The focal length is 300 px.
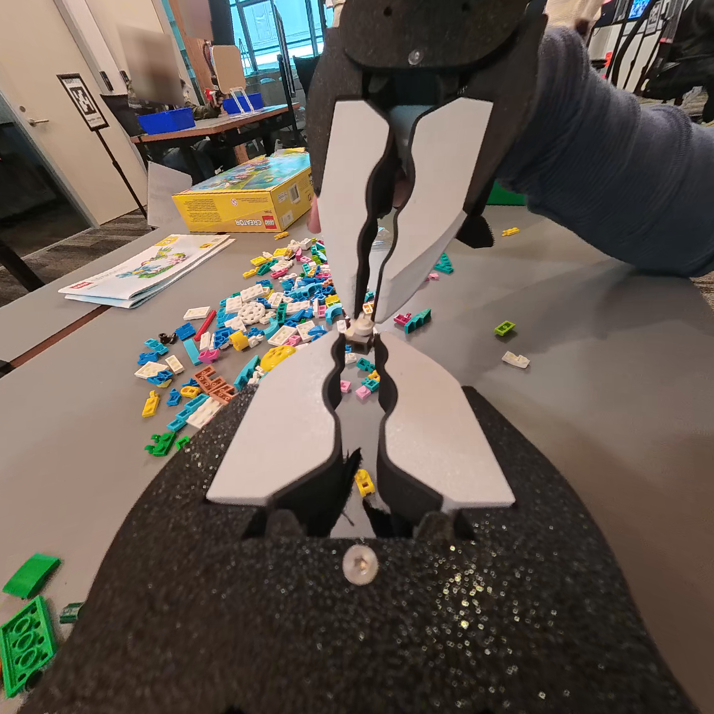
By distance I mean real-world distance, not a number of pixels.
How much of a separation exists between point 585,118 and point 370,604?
25.9cm

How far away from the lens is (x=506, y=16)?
109mm

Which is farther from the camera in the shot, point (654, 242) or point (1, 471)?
point (654, 242)

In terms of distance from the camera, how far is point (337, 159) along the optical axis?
0.130 meters

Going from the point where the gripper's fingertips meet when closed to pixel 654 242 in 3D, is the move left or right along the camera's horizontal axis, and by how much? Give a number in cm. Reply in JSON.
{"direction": "right", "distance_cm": 22.7}

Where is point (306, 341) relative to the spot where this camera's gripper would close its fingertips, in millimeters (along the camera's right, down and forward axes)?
(-44, -4, 118)

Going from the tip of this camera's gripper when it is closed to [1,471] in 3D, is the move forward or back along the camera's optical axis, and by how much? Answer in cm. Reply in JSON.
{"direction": "forward", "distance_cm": 6.1}

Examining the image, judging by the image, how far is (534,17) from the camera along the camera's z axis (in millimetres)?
110

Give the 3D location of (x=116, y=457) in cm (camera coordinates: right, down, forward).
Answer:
(-16.2, 6.8, 20.2)

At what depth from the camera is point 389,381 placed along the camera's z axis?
0.320 feet

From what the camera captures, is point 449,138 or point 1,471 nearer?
point 449,138

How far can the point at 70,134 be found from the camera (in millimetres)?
2953

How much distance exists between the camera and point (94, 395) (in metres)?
0.250

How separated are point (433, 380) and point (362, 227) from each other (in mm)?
73

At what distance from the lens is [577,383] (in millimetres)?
200

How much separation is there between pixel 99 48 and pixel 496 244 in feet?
15.720

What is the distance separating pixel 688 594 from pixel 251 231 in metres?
0.565

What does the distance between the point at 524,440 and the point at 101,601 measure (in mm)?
91

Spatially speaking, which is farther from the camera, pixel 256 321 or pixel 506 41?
pixel 256 321

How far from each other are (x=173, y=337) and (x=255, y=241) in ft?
0.767

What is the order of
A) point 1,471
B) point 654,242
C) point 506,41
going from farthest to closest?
point 654,242 > point 1,471 > point 506,41

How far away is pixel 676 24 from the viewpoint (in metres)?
2.522

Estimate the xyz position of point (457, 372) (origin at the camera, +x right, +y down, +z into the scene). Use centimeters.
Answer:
(7.4, 1.1, 22.1)

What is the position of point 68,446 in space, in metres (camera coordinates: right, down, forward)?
(-0.207, 0.064, 0.214)

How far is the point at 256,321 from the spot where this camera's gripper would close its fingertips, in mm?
185

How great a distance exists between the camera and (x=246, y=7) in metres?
4.473

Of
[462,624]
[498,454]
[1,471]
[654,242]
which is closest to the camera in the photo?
[462,624]
